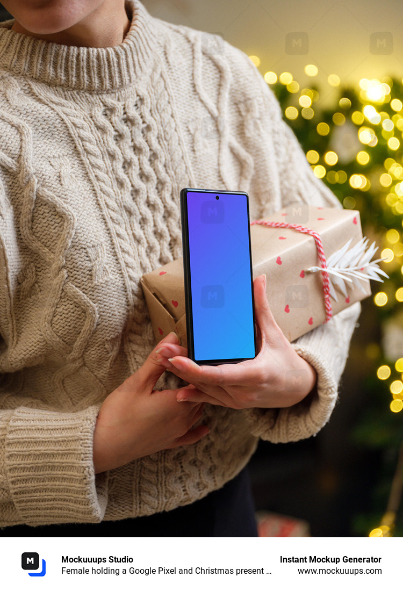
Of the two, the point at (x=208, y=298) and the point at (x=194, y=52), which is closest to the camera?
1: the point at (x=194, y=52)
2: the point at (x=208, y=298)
2: the point at (x=208, y=298)
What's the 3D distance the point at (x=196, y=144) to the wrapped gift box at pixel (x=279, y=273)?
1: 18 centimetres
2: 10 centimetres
1: 18 centimetres
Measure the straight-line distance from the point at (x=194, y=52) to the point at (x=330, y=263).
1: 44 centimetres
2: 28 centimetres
2: 28 centimetres
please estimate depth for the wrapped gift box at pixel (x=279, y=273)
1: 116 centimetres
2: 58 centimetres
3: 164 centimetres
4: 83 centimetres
2: 58 centimetres
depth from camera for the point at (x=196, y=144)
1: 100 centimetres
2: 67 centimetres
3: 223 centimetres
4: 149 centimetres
2: 67 centimetres
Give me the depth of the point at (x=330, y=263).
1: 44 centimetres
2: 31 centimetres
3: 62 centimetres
3: 62 centimetres
